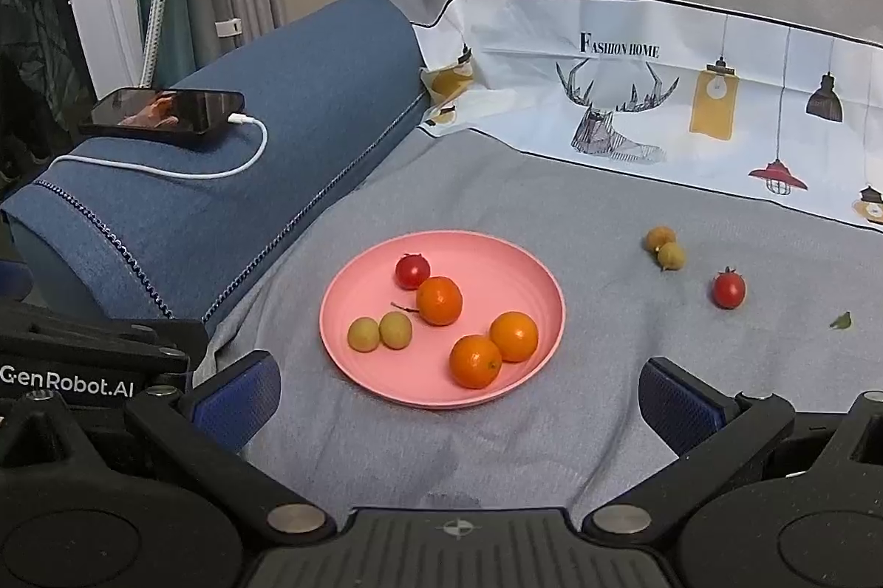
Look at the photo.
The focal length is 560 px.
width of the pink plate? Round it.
~0.20 metres

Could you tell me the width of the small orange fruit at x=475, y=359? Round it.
~0.04 metres

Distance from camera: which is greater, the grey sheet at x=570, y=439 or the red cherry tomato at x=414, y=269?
The red cherry tomato

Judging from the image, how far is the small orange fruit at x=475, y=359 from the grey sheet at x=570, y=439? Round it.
~0.09 metres

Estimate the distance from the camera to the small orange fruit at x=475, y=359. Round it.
~0.39 metres

